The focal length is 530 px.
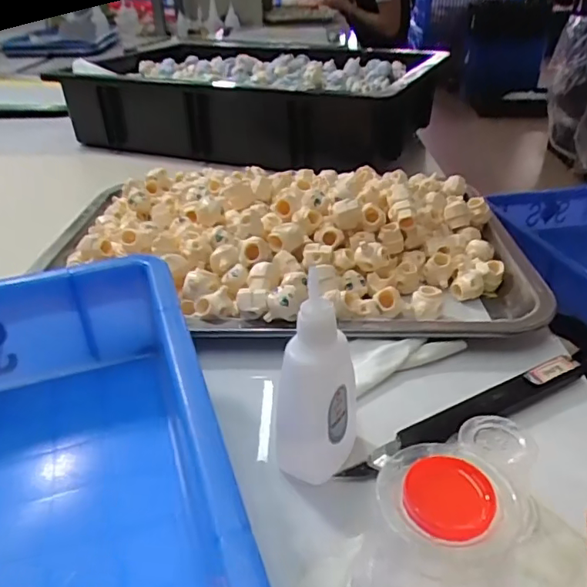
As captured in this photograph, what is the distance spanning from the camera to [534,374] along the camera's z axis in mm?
286

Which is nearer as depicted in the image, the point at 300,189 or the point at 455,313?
the point at 455,313

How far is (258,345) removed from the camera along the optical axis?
1.044 feet

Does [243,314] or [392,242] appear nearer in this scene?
[243,314]

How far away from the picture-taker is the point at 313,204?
0.390 m

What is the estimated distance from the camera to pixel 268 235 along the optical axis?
0.366 m

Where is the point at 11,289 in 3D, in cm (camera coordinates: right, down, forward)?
(-14.4, -0.2, 27.2)

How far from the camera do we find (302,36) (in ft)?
4.935

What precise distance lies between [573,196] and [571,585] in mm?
763

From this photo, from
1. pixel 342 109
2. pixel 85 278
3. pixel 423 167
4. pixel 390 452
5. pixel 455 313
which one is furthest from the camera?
pixel 423 167

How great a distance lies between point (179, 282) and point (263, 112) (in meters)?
0.303

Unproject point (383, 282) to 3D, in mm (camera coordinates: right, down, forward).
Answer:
(60, -7, 355)

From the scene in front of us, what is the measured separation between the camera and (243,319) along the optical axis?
0.323 metres

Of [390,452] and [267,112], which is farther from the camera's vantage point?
[267,112]

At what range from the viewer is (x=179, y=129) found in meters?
0.645

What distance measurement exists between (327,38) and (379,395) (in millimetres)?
1441

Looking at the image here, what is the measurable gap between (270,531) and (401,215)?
0.236 m

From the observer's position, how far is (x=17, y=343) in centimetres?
28.7

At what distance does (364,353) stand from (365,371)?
13mm

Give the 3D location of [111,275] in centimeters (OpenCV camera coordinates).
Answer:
(-9.7, -1.0, 28.4)

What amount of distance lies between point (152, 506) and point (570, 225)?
803 mm

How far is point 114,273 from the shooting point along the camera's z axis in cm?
28.3

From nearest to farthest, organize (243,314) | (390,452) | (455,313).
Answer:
1. (390,452)
2. (243,314)
3. (455,313)
